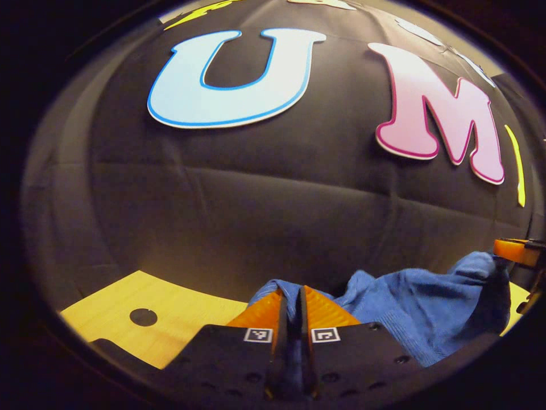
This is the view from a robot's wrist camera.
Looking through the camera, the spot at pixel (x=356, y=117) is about 21 centimetres away.
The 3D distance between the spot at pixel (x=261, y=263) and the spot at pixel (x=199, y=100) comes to 30 centimetres.
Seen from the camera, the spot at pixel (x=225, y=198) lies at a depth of 25 centimetres.
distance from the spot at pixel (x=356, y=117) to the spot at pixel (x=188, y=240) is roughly 33 centimetres
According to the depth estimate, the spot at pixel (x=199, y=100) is 22 centimetres from the camera.
